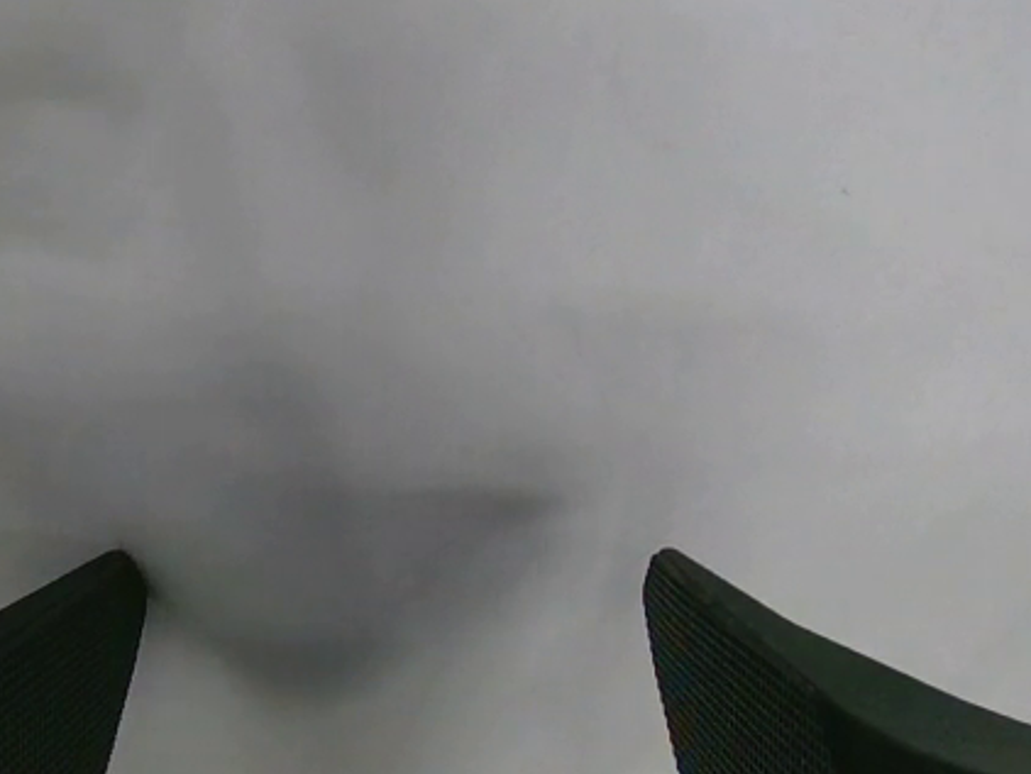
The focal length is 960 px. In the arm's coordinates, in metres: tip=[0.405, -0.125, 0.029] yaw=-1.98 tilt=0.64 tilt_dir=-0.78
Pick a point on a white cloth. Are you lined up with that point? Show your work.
White cloth: at (389, 245)
Where the gripper would land, going straight down: (369, 546)
Offset right in the picture: about 0.004 m
Offset up in the picture: about 0.050 m
Picture right, in the arm's axes = (cos(yaw), sin(yaw)) = (cos(-1.98), sin(-1.98)) = (-0.398, -0.917)
Picture up, in the arm's axes = (-sin(yaw), cos(yaw)) = (0.917, -0.398)
Move = offset right * picture right + offset up * picture up = 0.004 * (-0.398, -0.917) + 0.050 * (0.917, -0.398) = (0.044, -0.024) m
Goal = tip + move = (0.405, -0.125) + (0.044, -0.024) = (0.449, -0.149) m
Length of the move = sqrt(0.044^2 + (-0.024)^2) = 0.050 m
Lined up (within 0.02 m)? 0.050 >= 0.02, so no
